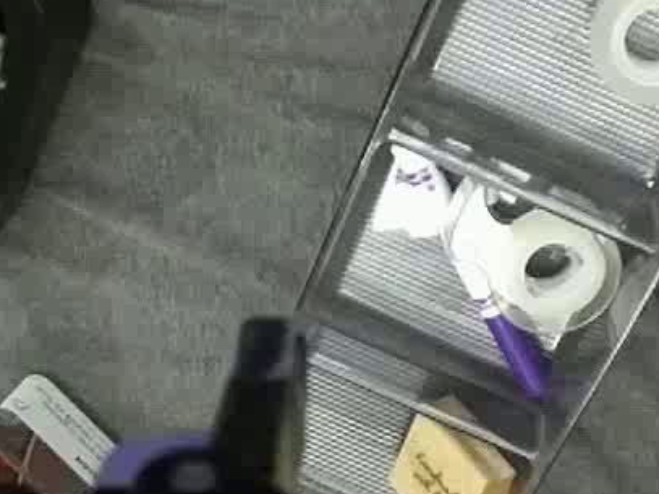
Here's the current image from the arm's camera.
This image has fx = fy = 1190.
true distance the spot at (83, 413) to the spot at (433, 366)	18.5 cm
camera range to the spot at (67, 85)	54.3 cm
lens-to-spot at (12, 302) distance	60.3 cm
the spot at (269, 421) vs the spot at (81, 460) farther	The spot at (81, 460)
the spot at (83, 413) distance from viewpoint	61.9 cm
